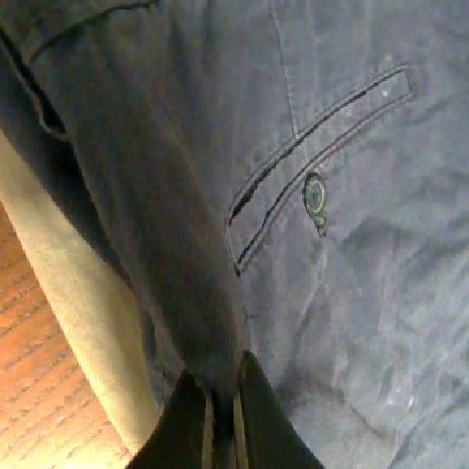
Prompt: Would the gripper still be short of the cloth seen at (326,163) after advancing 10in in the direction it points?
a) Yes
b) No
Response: b) No

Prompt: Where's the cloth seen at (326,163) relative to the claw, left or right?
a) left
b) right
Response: b) right

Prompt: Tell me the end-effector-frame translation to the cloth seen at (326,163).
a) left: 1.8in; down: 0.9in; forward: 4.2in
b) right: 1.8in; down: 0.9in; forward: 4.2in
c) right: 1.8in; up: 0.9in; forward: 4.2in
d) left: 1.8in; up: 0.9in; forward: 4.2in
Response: c) right: 1.8in; up: 0.9in; forward: 4.2in

